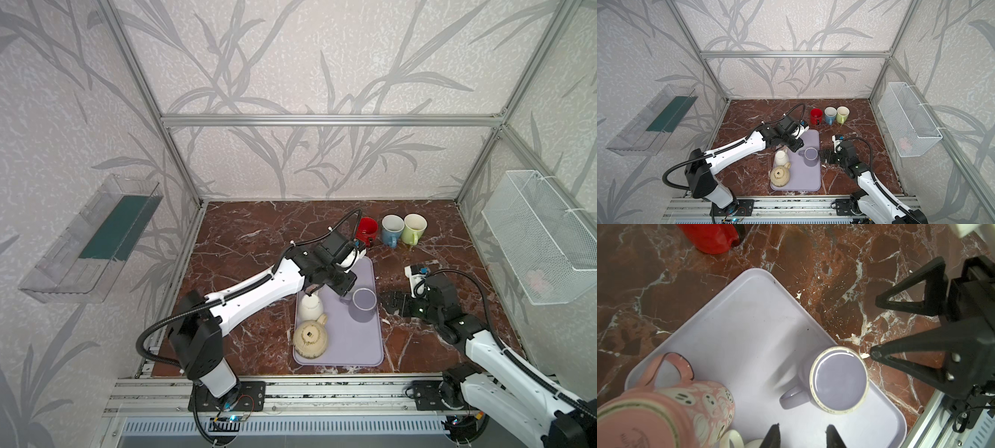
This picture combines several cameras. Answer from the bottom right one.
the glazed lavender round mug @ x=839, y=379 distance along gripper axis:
8.1 centimeters
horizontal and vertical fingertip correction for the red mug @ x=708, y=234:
13.7 centimeters to the left, 12.9 centimeters up
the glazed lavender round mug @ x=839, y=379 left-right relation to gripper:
Right
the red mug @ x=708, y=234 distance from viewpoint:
21.6 centimeters
